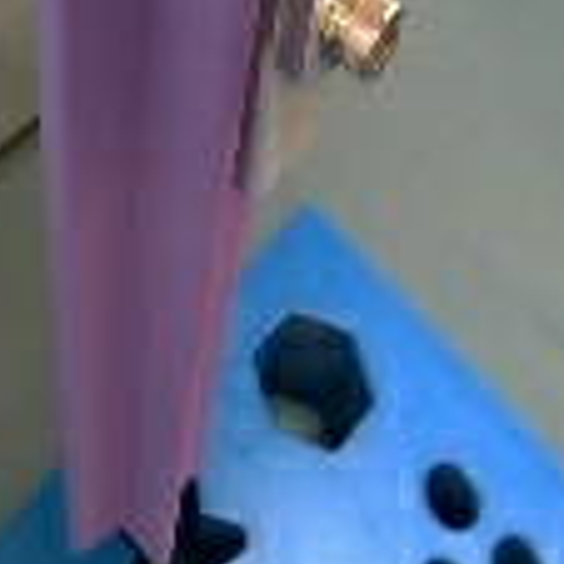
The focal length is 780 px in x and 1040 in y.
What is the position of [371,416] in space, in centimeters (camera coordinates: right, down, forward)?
(3.0, 3.5, 28.5)

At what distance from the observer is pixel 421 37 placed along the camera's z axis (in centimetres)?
45.4

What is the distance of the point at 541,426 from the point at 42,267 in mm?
222

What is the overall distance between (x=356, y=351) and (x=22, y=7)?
20.4 cm

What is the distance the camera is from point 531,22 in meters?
0.475

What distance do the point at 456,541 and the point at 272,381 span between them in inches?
3.37

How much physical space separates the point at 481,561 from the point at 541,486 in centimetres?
3.2

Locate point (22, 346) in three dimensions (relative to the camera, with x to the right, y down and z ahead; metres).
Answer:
(-0.111, 0.021, 0.324)

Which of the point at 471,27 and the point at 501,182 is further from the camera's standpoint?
the point at 471,27

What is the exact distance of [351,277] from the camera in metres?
0.309

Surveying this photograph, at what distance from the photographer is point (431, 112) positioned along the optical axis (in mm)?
429

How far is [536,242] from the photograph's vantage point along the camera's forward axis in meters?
0.402

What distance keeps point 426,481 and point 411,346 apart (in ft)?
0.123

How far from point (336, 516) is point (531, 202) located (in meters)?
0.200

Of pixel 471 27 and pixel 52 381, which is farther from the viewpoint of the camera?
pixel 471 27

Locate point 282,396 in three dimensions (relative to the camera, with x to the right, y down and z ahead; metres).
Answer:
(-0.001, 0.036, 0.332)

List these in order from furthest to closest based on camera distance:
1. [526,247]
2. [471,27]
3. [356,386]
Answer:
[471,27] → [526,247] → [356,386]

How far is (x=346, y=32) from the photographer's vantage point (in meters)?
0.110

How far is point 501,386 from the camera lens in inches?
14.26

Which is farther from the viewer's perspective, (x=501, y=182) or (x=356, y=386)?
(x=501, y=182)

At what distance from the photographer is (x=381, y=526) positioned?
0.269 metres

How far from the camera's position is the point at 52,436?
309 millimetres

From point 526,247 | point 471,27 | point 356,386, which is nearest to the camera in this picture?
point 356,386
